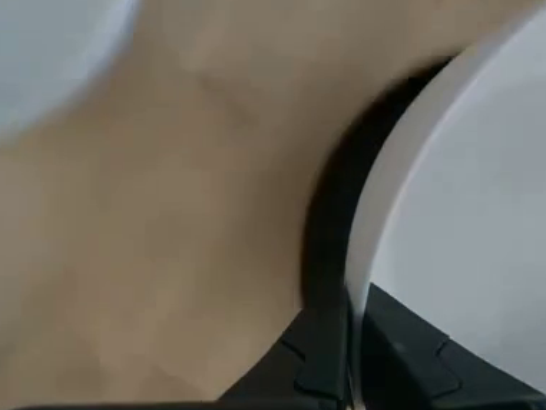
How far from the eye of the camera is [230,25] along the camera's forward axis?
20.7 centimetres

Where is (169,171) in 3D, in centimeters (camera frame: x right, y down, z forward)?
(-4.4, -1.5, 21.0)

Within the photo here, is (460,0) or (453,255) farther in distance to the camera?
(460,0)

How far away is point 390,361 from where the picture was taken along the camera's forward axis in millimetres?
74

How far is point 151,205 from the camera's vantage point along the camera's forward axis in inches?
8.30

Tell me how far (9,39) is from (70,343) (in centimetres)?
12.8

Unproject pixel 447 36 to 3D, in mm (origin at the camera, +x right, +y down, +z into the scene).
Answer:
(82, -79, 215)

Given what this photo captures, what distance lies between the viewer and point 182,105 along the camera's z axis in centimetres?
20.8

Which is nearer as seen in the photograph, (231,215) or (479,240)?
(479,240)

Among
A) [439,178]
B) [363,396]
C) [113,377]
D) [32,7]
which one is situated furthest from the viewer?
[113,377]

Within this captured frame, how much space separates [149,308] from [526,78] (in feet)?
0.572

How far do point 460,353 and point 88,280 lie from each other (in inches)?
7.07

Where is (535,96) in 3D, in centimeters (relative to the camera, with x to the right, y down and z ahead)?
(7.0, -2.9, 12.0)

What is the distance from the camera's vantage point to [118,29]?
0.202 metres

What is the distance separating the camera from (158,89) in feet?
0.678

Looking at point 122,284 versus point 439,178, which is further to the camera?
point 122,284

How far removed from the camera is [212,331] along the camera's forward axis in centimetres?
21.8

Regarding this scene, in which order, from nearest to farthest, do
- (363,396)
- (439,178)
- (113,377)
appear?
1. (363,396)
2. (439,178)
3. (113,377)

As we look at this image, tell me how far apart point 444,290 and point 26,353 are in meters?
0.181

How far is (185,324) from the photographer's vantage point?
0.216 meters

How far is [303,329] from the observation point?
79 mm

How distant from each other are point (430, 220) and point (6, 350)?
0.624 ft

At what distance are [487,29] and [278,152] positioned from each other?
116 millimetres
